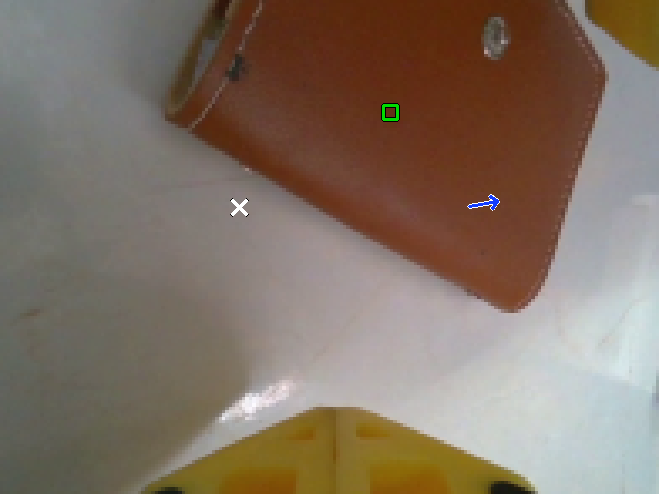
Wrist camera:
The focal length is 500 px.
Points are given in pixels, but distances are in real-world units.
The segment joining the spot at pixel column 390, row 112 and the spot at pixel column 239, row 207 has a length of 0.033 meters.
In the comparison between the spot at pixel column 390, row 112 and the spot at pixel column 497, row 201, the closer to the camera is the spot at pixel column 390, row 112.
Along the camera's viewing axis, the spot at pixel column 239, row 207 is 0.094 meters out.
